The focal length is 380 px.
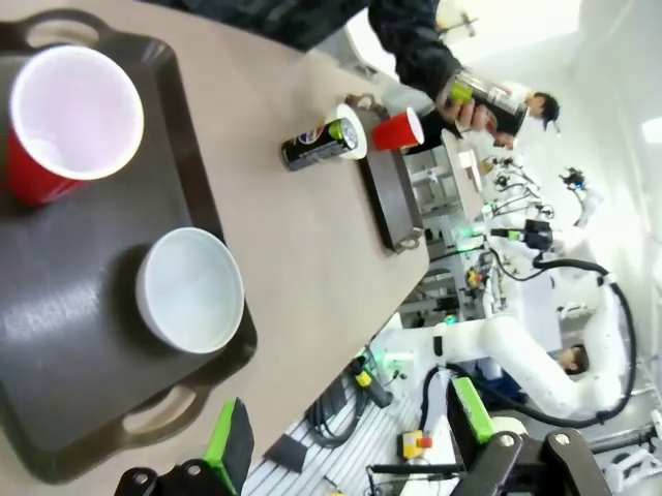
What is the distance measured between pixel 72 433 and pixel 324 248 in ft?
1.621

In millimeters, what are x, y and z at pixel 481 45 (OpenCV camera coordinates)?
(2144, -2844, 4211)

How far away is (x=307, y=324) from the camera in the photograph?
572 mm

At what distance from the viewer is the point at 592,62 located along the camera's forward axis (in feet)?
10.683

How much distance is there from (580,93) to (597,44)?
0.804 m

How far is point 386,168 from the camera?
942mm

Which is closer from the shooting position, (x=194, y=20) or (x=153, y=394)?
(x=153, y=394)

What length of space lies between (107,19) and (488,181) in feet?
11.768

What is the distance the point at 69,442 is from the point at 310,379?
0.368 m

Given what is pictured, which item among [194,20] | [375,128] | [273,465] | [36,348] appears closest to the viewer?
[36,348]

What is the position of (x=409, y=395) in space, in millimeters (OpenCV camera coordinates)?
(297, 480, 1212)

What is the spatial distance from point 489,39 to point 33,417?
17.989 ft

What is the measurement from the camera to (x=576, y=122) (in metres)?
3.948

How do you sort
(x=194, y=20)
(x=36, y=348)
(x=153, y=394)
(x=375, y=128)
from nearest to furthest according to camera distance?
(x=36, y=348), (x=153, y=394), (x=194, y=20), (x=375, y=128)

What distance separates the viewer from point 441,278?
292.0 centimetres

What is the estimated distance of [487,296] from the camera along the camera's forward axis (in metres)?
2.750

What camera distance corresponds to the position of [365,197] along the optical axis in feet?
2.818

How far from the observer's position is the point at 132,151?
0.226 m

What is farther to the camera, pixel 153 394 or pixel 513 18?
pixel 513 18

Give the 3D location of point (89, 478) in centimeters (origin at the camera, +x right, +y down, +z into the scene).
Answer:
(-20.8, 19.9, 24.6)

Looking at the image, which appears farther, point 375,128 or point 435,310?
point 435,310

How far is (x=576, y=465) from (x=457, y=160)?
2.803 meters

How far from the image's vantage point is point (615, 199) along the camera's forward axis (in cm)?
358.3
